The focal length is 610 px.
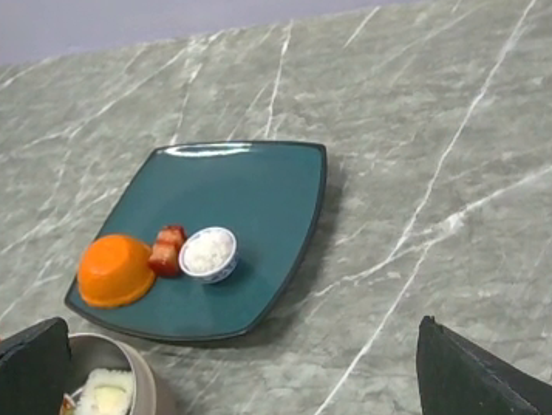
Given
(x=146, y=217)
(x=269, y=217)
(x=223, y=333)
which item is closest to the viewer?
(x=223, y=333)

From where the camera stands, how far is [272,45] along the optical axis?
0.63 meters

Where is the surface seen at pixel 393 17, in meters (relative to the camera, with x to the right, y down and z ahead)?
(0.111, -0.178, 0.593)

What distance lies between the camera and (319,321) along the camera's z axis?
1.287 ft

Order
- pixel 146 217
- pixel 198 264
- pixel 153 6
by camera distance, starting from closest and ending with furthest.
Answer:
pixel 198 264, pixel 146 217, pixel 153 6

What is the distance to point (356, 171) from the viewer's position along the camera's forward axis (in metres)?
0.47

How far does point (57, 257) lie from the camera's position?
20.83 inches

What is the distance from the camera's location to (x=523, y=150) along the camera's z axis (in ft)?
1.41

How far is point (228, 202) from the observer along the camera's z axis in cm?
48.0

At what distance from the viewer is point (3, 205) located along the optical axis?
0.61 m

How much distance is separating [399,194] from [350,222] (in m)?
0.04

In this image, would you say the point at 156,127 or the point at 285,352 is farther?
the point at 156,127

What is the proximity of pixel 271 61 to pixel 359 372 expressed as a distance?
359mm

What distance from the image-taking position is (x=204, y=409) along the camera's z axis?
1.236ft

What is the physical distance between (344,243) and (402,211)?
4.7 cm

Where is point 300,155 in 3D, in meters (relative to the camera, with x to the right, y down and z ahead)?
(0.019, -0.039, 0.474)

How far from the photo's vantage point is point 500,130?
45.0 cm

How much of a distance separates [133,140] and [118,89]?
0.355 ft

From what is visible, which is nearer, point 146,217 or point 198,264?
point 198,264

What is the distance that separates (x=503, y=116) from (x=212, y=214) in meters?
0.23

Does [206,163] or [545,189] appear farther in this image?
[206,163]

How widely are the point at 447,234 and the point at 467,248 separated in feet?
0.06

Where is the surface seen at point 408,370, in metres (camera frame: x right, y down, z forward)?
(0.077, 0.095, 0.348)
